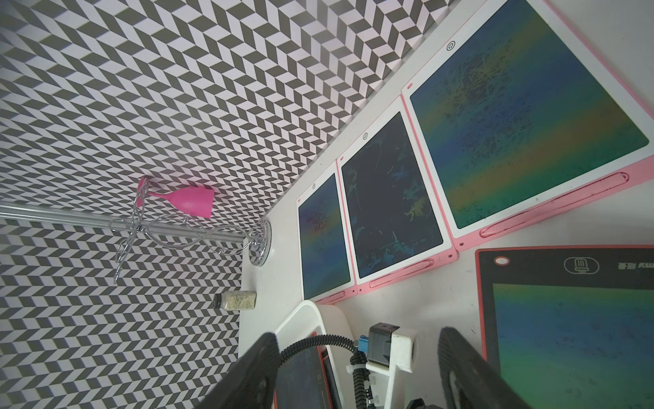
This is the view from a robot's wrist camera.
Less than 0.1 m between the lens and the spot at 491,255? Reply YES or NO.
NO
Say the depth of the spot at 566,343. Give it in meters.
0.19 m
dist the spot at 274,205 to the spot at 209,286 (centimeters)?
38 cm
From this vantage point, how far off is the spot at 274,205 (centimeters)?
76 cm
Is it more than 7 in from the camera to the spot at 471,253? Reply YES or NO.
YES
